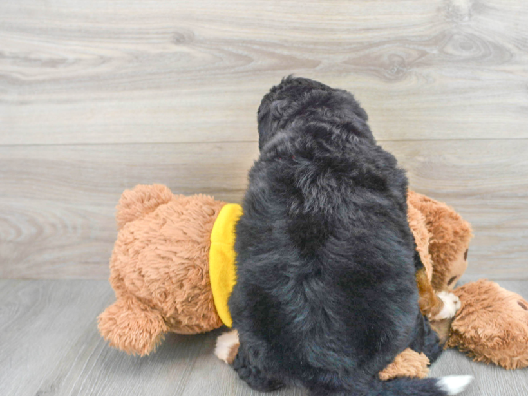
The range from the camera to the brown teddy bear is 0.642 metres.
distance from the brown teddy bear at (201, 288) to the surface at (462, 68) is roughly 0.383 metres
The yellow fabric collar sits 0.640 metres from the camera.
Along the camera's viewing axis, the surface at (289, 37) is 0.721 metres out.
